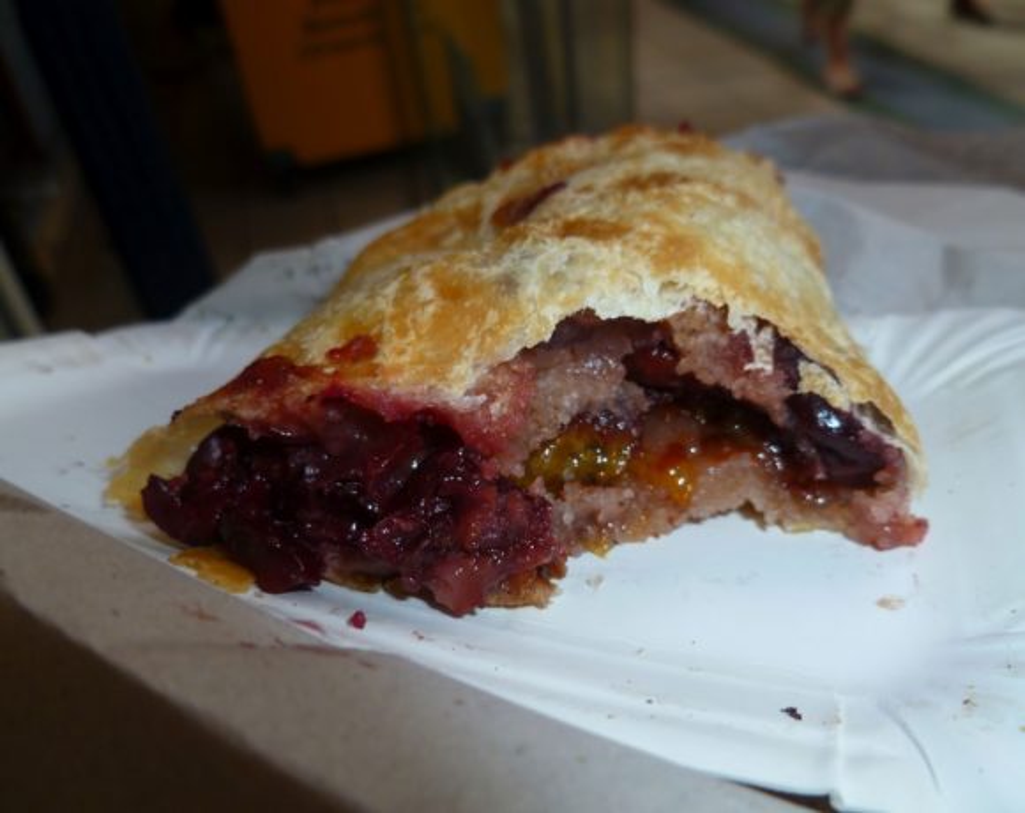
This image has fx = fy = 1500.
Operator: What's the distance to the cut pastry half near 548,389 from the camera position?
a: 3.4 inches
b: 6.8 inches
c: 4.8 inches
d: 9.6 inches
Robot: b
